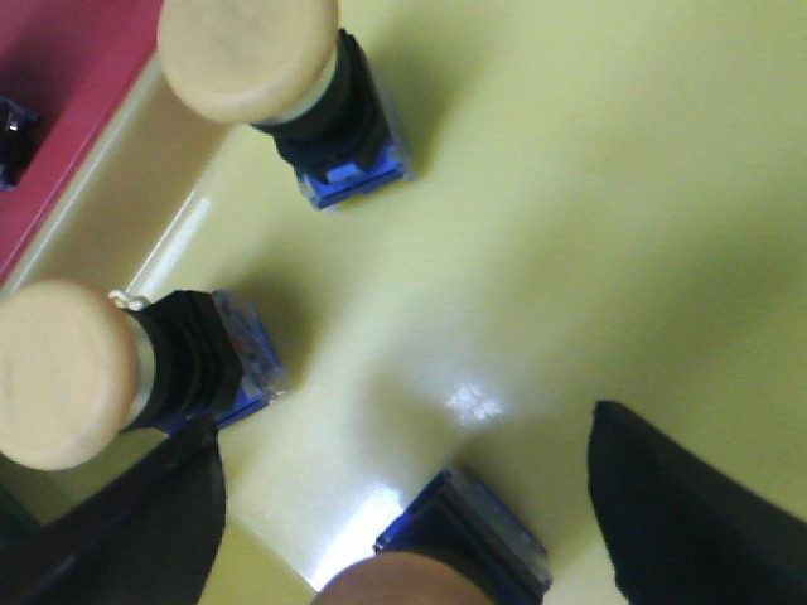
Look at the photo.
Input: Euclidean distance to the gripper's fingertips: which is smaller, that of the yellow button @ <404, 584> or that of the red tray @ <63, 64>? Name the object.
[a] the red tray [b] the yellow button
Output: b
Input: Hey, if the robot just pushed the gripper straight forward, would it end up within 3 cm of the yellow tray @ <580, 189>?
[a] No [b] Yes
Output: a
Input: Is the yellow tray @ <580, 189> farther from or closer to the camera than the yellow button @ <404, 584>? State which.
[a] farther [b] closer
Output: a
